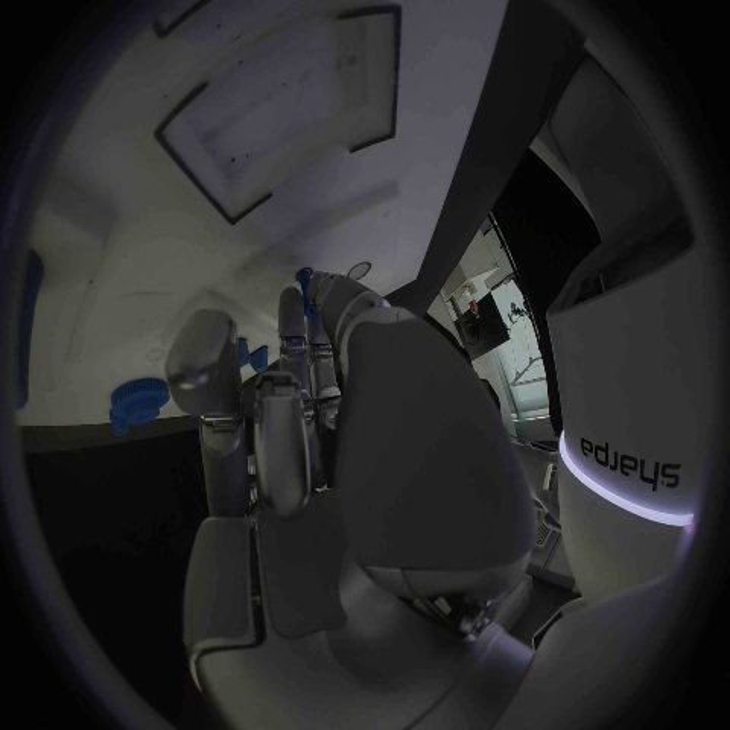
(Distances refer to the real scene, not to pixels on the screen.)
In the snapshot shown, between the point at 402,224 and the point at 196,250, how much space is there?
13.4cm

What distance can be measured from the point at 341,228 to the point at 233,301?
0.258ft

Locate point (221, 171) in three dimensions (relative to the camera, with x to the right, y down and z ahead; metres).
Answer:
(-0.040, -0.045, 0.041)

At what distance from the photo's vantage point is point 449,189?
0.12 metres

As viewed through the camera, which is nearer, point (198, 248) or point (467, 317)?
point (198, 248)

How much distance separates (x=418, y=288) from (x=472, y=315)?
151.3cm

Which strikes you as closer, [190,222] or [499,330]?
[190,222]

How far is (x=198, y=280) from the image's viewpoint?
87mm

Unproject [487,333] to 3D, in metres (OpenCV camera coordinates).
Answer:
(1.044, -0.201, 1.484)

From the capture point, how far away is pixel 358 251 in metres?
0.14

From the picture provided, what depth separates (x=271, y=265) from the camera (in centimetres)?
10.9

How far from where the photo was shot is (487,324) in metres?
1.47

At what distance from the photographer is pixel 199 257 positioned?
7.7cm

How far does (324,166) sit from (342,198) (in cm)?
2.1

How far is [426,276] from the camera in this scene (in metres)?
0.27

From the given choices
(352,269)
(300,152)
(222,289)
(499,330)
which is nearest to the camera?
(300,152)

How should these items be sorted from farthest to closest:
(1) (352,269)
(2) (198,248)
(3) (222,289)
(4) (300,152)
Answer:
1. (1) (352,269)
2. (3) (222,289)
3. (2) (198,248)
4. (4) (300,152)

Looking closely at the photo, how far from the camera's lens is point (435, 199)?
129mm

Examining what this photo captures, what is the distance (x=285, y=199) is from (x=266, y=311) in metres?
0.08

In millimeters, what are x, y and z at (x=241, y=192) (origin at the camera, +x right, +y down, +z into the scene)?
(-39, -45, 51)

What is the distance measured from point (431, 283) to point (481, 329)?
1496 mm

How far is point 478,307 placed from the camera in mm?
1490

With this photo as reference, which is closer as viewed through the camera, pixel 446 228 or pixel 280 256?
pixel 280 256
